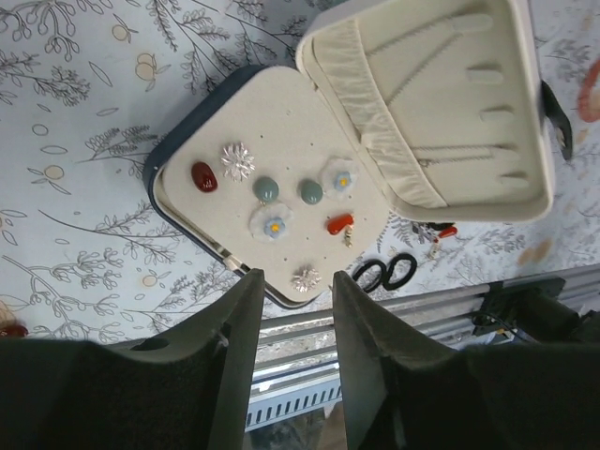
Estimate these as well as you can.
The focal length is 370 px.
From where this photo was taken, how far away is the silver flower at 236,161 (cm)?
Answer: approx. 20.3 cm
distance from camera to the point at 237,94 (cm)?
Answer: approx. 19.0 cm
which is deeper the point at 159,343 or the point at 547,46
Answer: the point at 547,46
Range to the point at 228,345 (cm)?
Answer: approx. 8.5 cm
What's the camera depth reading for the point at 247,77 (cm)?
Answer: approx. 19.2 cm
